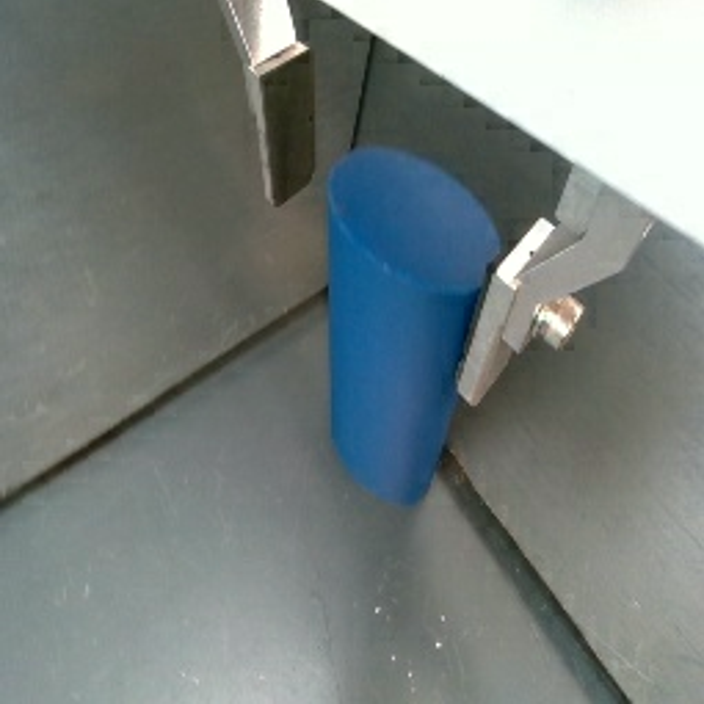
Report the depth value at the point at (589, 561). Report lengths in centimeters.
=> 15.5
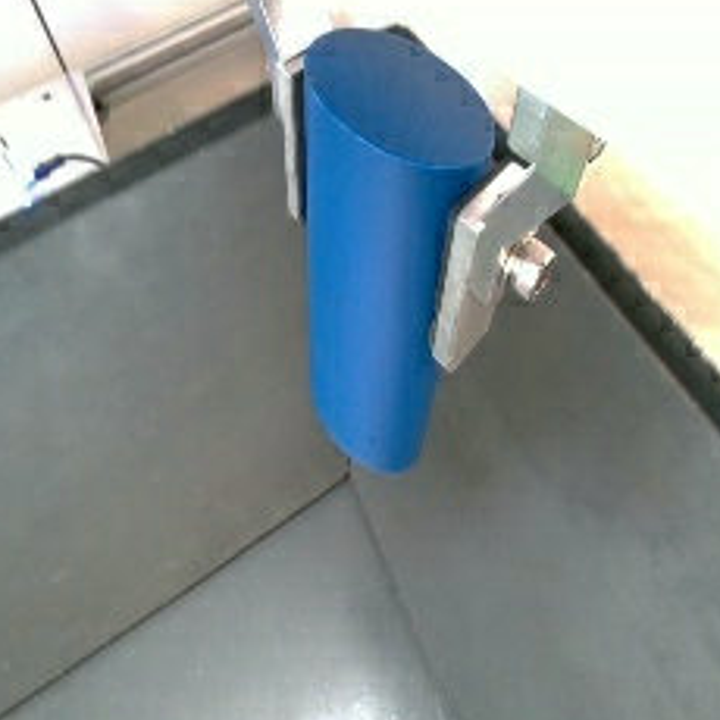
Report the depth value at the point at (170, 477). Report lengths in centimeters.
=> 34.2
